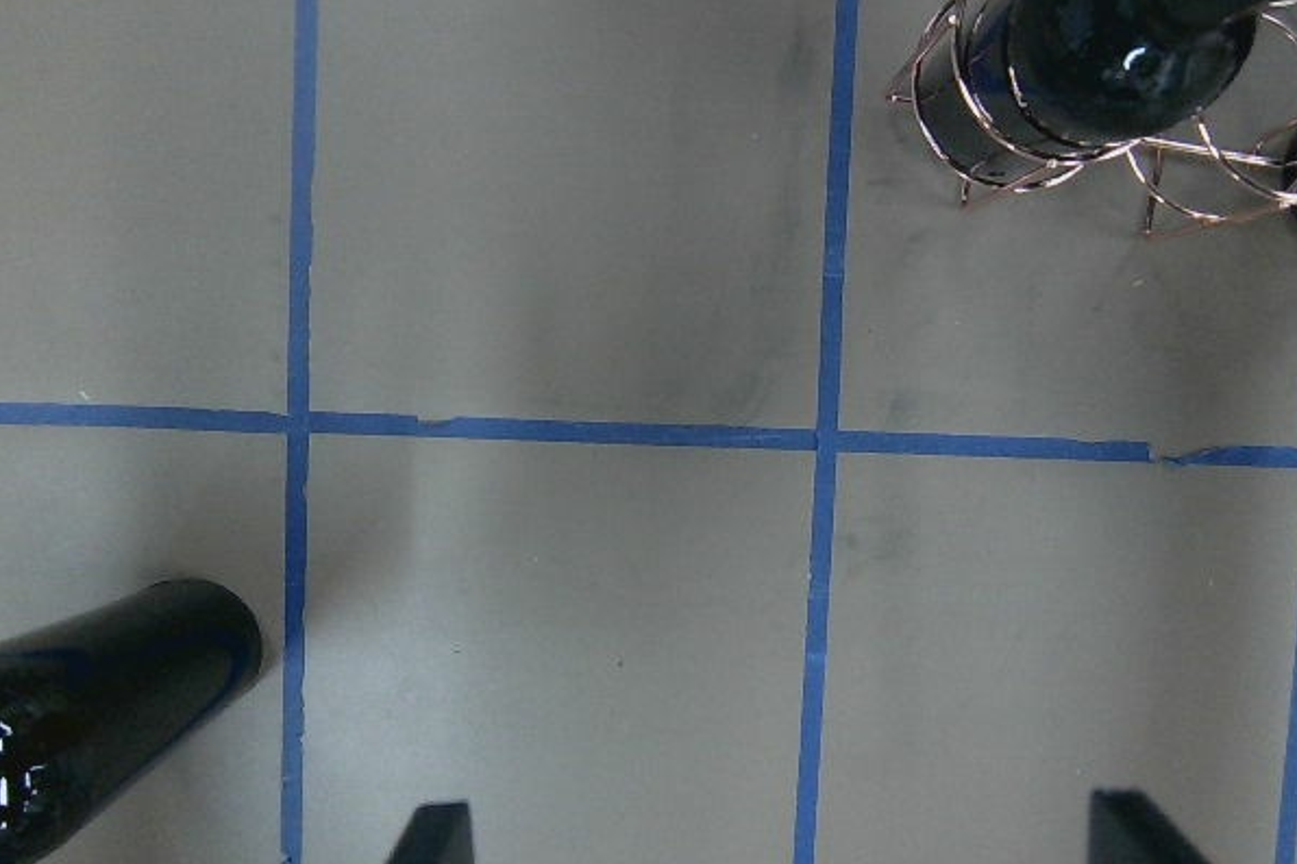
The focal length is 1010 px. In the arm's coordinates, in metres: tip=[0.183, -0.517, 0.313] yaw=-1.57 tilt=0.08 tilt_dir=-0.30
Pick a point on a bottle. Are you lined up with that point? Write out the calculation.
Bottle: at (1117, 33)
Where the gripper would land: (712, 560)
Offset right in the picture ≈ 0.114 m
Offset up in the picture ≈ 0.173 m
Picture right, in the arm's axes = (cos(yaw), sin(yaw)) = (cos(-1.57), sin(-1.57)) = (0.001, -1.000)
Picture up, in the arm's axes = (-sin(yaw), cos(yaw)) = (1.000, 0.001)
Move = offset right × picture right + offset up × picture up = 0.114 × (0.001, -1.000) + 0.173 × (1.000, 0.001) = (0.173, -0.114) m
New position = tip + move = (0.183, -0.517) + (0.173, -0.114) = (0.356, -0.631) m
Distance to move = √(0.173² + (-0.114)²) = 0.207 m
Lined up (within 0.02 m)? 0.207 ≥ 0.02, so no
